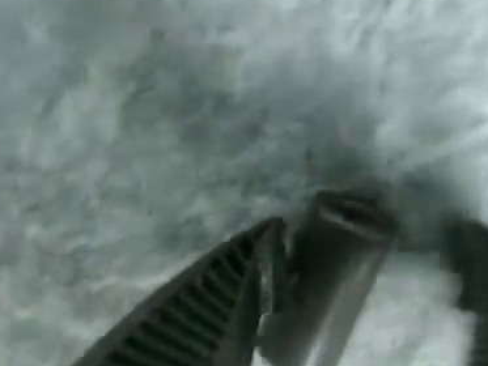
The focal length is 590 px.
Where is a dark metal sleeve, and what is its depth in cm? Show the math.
Location: (342, 245)
Endpoints: (289, 270), (362, 304)
Size in pixels = √((362 − 289)² + (304 − 270)²) = 81 px
Actual size ≈ 1.5 cm
Distance = focal length × actual size / size in pixels = 590 × 1.5 / 81 = 10.9 cm
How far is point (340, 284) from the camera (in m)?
0.110
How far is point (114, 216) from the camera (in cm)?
13.2
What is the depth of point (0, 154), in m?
0.135
